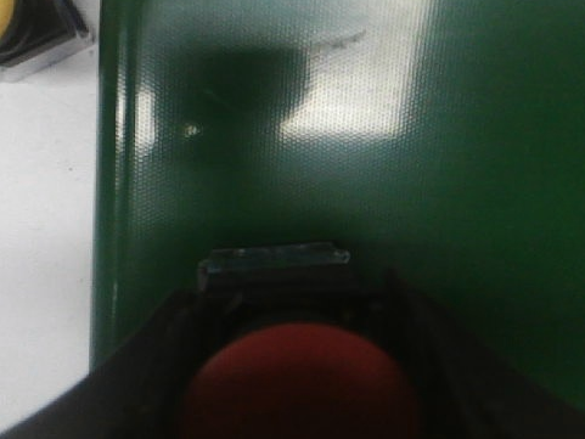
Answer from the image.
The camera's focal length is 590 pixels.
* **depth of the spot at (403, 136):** 15.6 centimetres
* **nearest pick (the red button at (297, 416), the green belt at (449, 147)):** The red button
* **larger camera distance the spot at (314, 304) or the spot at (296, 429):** The spot at (314, 304)
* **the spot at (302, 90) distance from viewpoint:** 15.2 centimetres
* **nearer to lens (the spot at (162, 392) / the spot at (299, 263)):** The spot at (162, 392)
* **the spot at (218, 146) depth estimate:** 15.3 centimetres
